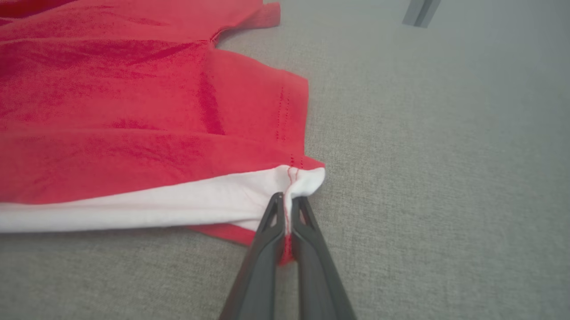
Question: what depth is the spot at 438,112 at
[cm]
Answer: 16.8cm.

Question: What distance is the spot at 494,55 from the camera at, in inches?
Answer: The camera is 9.6in from the spot at 494,55.

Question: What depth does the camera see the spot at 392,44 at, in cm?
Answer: Estimated at 22.8cm.

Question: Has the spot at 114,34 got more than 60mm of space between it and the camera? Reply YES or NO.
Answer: YES

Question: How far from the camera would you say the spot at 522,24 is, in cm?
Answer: It's roughly 46.0cm from the lens.

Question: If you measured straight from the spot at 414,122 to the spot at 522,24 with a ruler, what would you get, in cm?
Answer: I get 62.2cm.

